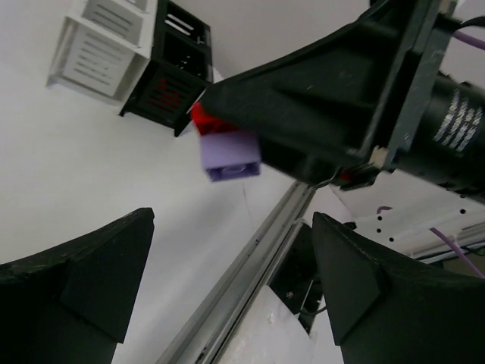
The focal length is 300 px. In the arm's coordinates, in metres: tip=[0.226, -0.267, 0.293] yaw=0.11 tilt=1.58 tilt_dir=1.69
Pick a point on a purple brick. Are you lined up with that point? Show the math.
Purple brick: pixel (229, 155)
Spot straight below the gripper: (81, 331)
Error right in the picture ~ -0.009 m, ignoring height (the point only appears right of the landing spot because of the viewpoint)
Error up in the picture ~ 0.031 m
Picture right, in the arm's axes = (cos(yaw), sin(yaw)) = (cos(0.11), sin(0.11)) = (0.994, 0.110)
Picture up, in the arm's axes = (-sin(yaw), cos(yaw)) = (-0.110, 0.994)
Move = error right * picture right + error up * picture up = -0.009 * (0.994, 0.110) + 0.031 * (-0.110, 0.994) = (-0.012, 0.030) m
Goal = tip + move = (0.226, -0.267) + (-0.012, 0.030) = (0.214, -0.237) m
Distance to move = sqrt((-0.012)**2 + 0.030**2) = 0.032 m
Lined up (within 0.02 m)? 0.032 >= 0.02, so no
